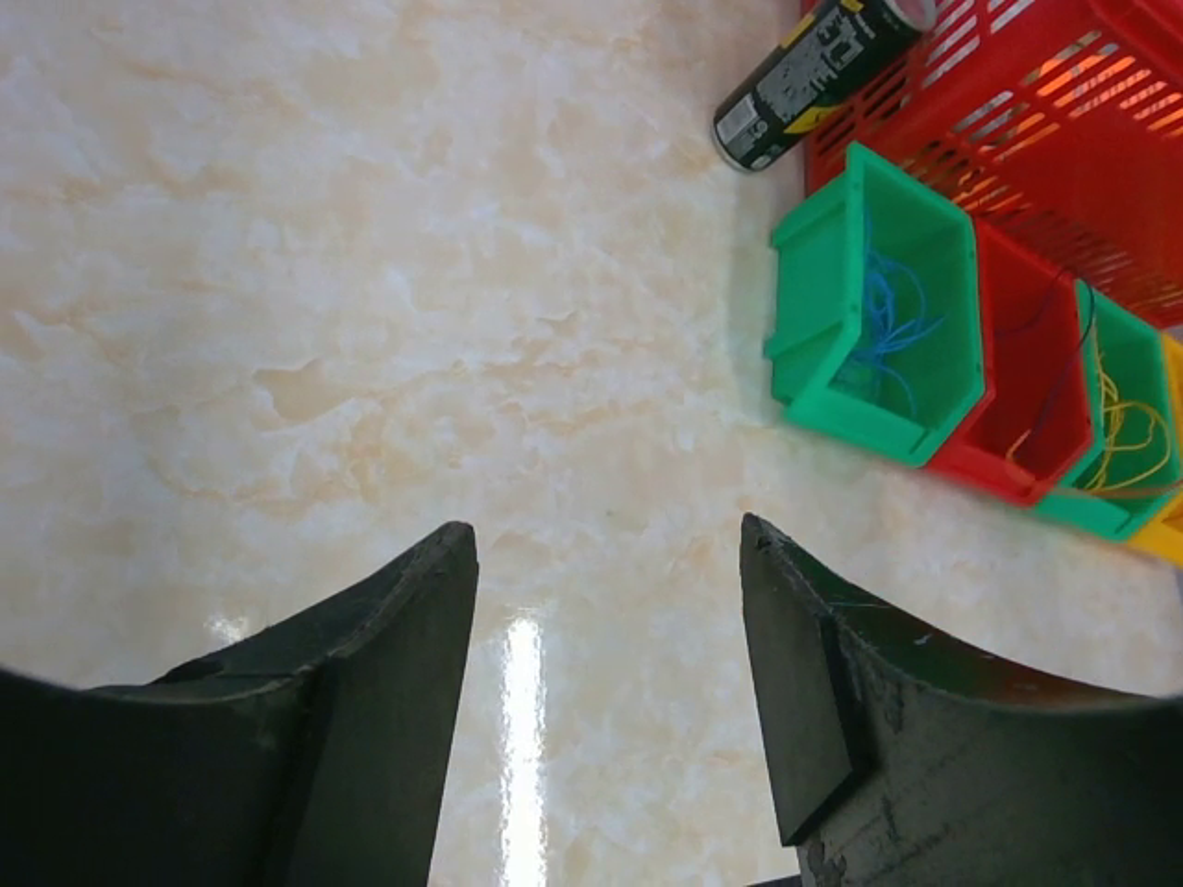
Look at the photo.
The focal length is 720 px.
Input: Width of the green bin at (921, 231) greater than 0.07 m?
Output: Yes.
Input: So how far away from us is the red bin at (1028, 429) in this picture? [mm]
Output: That's 548 mm.
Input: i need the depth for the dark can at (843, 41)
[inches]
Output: The depth is 16.5 in.
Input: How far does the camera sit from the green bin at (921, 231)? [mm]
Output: Roughly 512 mm from the viewpoint.
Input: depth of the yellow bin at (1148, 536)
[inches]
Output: Roughly 23.4 in from the viewpoint.
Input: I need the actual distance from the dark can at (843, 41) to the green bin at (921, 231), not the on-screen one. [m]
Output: Straight line: 0.153 m.
